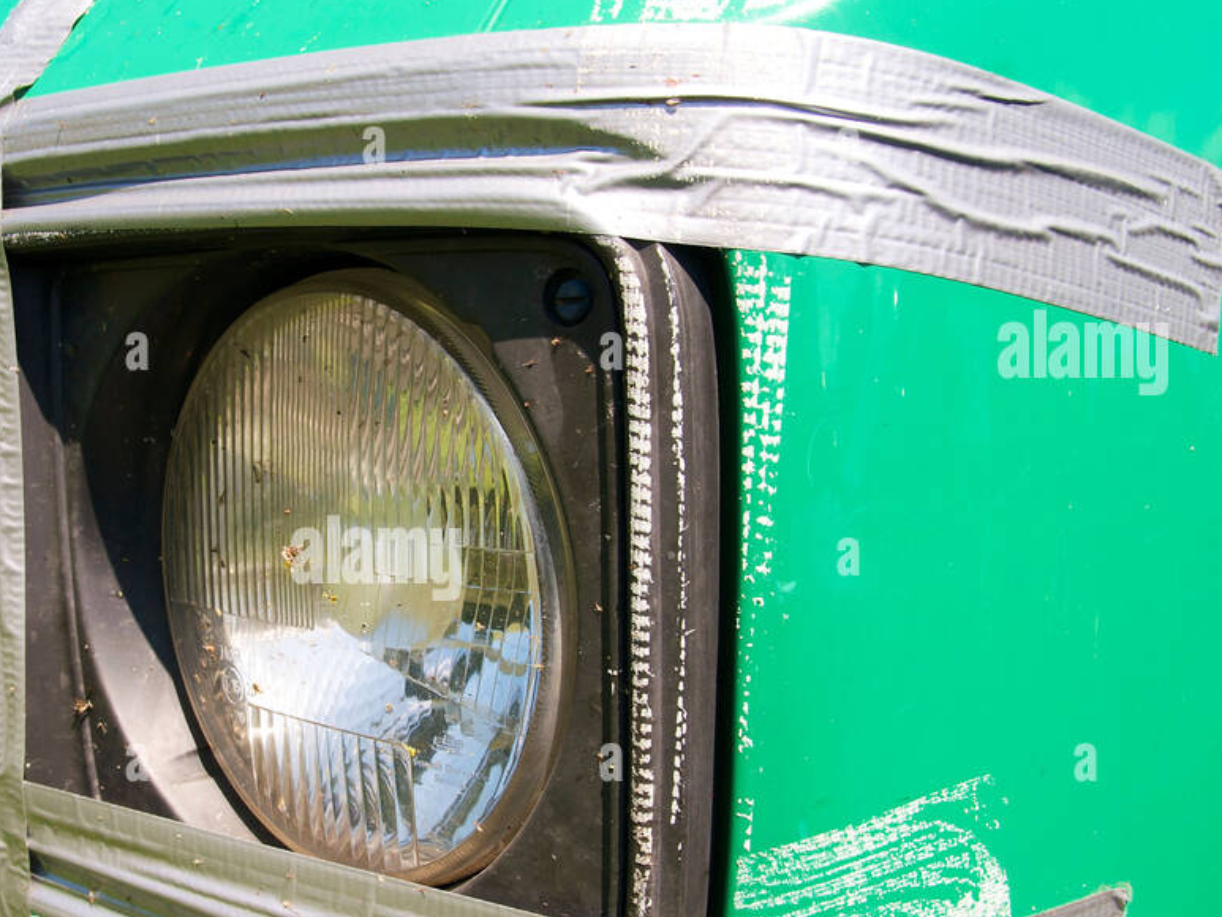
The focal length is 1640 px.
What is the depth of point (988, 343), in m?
0.414
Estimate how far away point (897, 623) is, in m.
0.413
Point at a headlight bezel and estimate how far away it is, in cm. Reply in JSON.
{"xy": [582, 433], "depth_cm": 42.1}
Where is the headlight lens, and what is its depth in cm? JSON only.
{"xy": [364, 579], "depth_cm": 48.0}
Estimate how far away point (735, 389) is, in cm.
40.9
